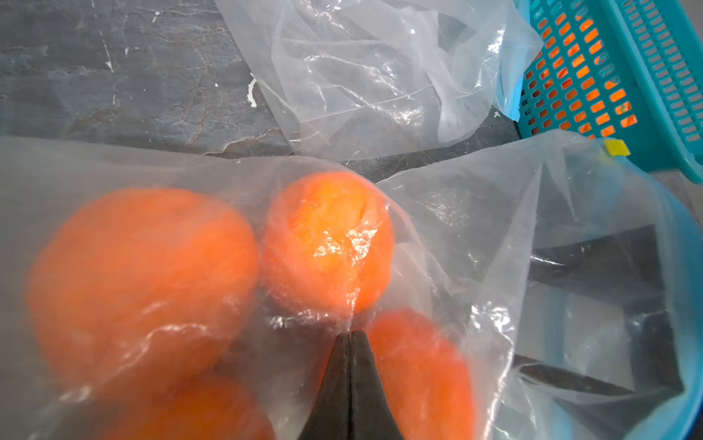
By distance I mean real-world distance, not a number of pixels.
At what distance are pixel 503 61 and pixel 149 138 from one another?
0.25 meters

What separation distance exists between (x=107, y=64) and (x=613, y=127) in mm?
358

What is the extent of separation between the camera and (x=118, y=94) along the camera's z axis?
5.41 inches

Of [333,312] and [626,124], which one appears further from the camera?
[626,124]

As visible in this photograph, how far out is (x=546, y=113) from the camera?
25.1cm

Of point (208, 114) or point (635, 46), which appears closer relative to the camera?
point (208, 114)

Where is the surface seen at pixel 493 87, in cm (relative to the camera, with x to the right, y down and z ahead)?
(11.0, -9.0, 19.0)

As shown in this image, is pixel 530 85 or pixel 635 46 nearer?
pixel 635 46

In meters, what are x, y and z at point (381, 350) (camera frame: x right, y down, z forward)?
(0.012, 0.051, 0.096)

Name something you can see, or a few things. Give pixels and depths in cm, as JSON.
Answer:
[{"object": "oranges", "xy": [326, 241], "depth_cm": 10.3}]

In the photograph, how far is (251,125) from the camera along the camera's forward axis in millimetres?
161

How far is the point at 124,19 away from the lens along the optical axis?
149 mm

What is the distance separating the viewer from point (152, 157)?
0.441 ft

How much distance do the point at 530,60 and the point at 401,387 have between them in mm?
242

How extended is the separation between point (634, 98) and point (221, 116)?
0.978 ft

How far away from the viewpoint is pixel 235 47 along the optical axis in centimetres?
17.1

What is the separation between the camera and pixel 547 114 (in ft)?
0.81

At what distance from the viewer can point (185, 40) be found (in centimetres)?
16.0
